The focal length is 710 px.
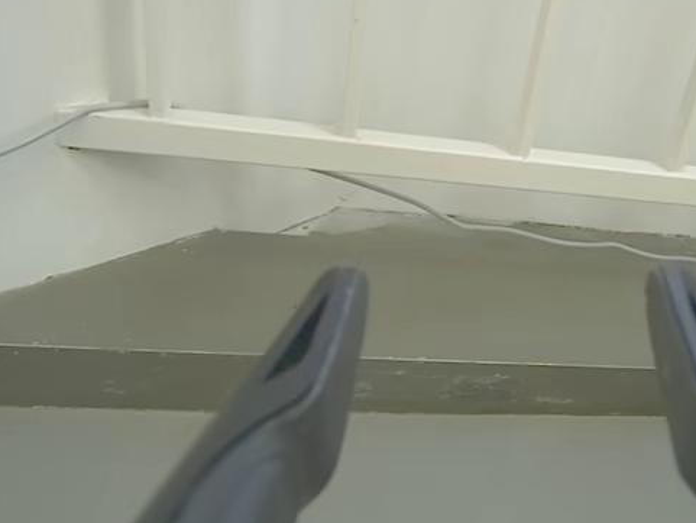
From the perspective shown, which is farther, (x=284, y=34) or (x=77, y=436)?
(x=284, y=34)

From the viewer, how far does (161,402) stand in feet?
2.494

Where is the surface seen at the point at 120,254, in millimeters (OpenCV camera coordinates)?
(-255, -9, 868)

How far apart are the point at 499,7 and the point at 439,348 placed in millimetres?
474

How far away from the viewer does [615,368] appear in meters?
0.748

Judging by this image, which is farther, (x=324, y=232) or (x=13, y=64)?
(x=324, y=232)

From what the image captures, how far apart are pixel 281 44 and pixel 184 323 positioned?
1.166ft

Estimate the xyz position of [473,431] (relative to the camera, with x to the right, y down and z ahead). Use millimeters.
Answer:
(136, 184, 757)

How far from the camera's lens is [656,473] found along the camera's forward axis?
71.4cm

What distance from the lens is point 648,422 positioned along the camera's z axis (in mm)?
776

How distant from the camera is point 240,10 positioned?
32.28 inches

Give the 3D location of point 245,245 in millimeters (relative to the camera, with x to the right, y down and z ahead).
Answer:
(-124, -20, 916)

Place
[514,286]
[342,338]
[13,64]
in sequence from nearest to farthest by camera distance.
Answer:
[342,338], [13,64], [514,286]

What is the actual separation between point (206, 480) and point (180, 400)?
0.708 m

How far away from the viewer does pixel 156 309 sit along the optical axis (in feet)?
2.579

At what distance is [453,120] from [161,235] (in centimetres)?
42.0

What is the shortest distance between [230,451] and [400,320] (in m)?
0.724

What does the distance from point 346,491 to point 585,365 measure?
0.939 ft

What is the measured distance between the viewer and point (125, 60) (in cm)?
74.1

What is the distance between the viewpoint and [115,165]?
0.805m

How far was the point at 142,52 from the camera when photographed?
734 mm

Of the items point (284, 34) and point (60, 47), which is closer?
point (60, 47)

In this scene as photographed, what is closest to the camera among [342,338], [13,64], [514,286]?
[342,338]
